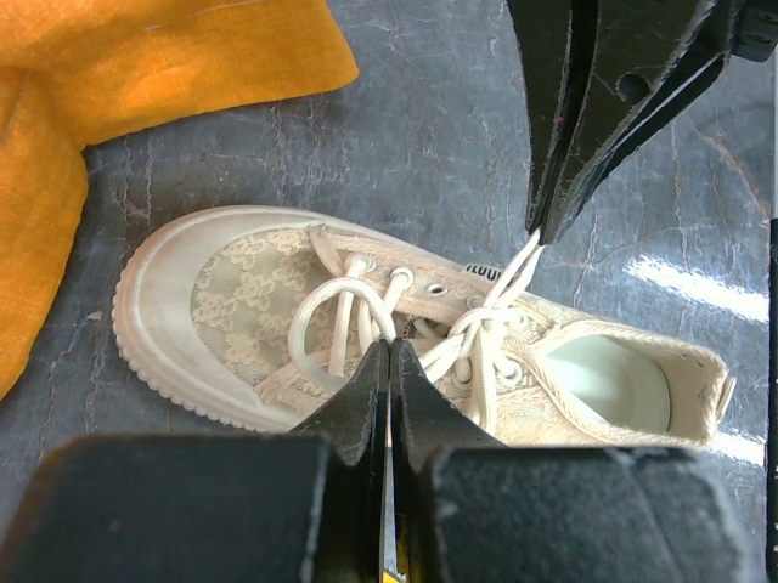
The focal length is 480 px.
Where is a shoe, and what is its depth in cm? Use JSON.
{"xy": [234, 300], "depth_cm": 18.2}
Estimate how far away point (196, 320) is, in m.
0.17
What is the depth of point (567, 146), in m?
0.15
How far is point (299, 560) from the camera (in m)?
0.03
